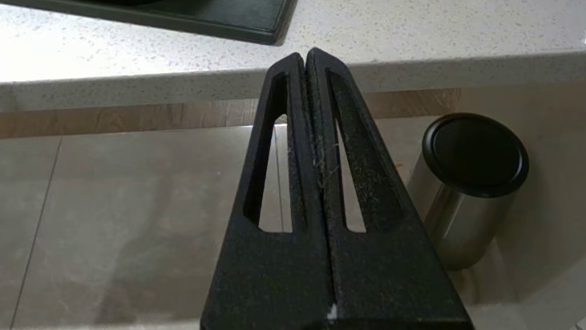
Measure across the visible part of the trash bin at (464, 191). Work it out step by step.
Actual size: about 19.5 cm
Edge pixels: (416, 164), (505, 214)
Size in pixels = sqrt((505 - 416)^2 + (214 - 164)^2) = 102 px
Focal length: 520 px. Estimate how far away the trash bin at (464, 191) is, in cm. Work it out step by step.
Depth = focal length * actual size / size in pixels = 520 * 19.5 / 102 = 99.4 cm
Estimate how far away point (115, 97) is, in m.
0.449
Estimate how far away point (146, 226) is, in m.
1.300
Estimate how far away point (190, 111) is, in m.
1.563
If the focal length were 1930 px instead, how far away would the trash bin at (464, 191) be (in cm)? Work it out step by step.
Depth = focal length * actual size / size in pixels = 1930 * 19.5 / 102 = 369.0 cm
